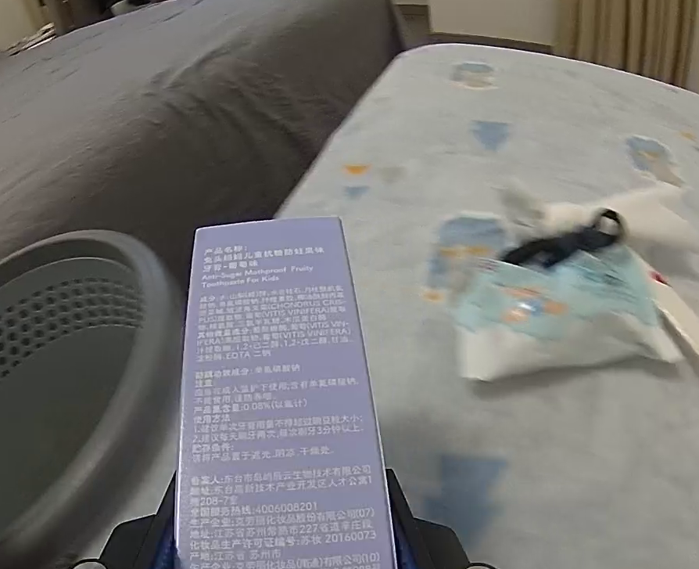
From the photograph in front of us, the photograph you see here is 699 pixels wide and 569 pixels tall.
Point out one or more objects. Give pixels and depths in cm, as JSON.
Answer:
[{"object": "light blue patterned sheet", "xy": [672, 506], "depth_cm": 15.7}]

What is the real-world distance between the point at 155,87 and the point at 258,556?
0.59 meters

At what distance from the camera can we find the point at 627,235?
241 millimetres

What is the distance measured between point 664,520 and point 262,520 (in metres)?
0.18

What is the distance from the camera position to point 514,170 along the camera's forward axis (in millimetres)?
335

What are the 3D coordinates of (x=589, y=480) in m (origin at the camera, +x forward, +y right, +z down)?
(0.172, 0.104, 0.076)

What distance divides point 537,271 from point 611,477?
0.336 ft

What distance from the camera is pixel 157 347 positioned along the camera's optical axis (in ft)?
0.72

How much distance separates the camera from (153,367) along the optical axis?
211 millimetres

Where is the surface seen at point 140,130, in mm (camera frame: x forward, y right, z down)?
(494, -229, -185)

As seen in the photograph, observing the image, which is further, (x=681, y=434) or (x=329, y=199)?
(x=329, y=199)

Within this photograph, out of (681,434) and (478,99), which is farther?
(478,99)

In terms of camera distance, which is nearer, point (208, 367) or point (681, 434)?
point (208, 367)

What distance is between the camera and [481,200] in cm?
31.0

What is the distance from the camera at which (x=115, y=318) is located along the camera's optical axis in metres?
0.36

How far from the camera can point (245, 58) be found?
637 mm

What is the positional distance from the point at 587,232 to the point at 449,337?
3.67 inches

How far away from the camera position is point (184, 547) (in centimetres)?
7.7
